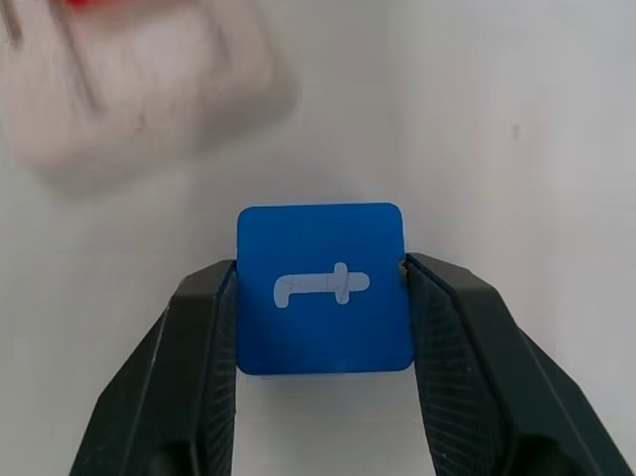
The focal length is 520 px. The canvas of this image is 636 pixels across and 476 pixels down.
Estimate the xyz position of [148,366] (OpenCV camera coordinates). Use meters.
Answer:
(-0.022, 0.016, 0.066)

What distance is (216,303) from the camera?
7.5 cm

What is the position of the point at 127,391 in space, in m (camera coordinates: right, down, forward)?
(-0.024, 0.019, 0.063)

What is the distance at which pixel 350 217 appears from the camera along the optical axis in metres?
0.099

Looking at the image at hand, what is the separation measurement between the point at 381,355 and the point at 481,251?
4.5 centimetres

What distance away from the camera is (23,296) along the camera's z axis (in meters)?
0.120

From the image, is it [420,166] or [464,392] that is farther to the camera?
[420,166]

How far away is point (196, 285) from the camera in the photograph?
0.267ft

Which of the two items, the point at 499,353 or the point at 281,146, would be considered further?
the point at 281,146

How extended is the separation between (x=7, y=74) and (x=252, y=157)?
58 mm

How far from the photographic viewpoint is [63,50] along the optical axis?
4.52 inches

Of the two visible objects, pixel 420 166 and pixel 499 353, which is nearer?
pixel 499 353

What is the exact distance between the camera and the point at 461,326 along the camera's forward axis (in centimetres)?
7.1

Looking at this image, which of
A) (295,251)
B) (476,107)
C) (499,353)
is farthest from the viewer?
(476,107)

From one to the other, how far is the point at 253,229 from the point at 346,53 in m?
0.063

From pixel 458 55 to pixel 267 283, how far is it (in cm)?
8.5

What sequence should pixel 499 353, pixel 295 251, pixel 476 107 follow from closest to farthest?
1. pixel 499 353
2. pixel 295 251
3. pixel 476 107

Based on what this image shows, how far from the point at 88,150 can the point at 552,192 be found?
0.361 ft

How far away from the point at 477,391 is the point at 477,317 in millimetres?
10

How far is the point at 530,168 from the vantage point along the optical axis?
0.130 metres

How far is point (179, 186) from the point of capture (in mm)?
123

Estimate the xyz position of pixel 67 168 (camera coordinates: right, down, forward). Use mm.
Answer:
(-60, -17, 121)

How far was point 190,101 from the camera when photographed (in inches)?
4.59
